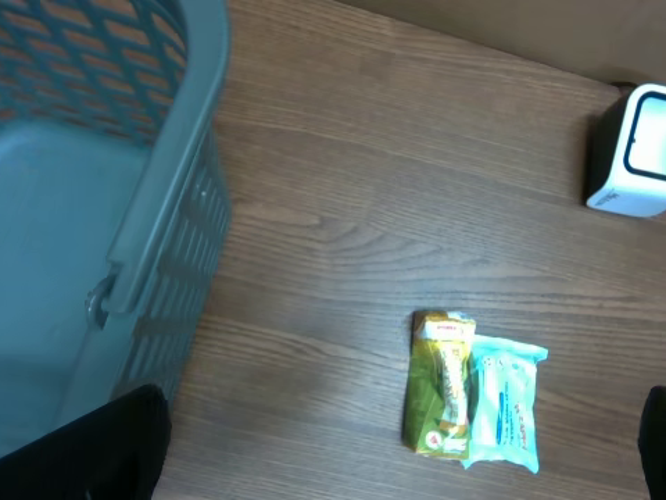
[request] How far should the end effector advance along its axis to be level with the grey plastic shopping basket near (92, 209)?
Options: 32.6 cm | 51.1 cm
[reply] 32.6 cm
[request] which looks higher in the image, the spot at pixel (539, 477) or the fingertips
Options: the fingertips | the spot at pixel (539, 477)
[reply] the fingertips
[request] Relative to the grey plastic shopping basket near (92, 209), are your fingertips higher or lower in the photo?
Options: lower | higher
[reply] lower
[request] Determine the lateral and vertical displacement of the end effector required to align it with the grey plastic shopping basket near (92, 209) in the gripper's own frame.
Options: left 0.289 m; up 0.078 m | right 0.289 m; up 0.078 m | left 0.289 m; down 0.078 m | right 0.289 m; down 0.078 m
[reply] left 0.289 m; down 0.078 m
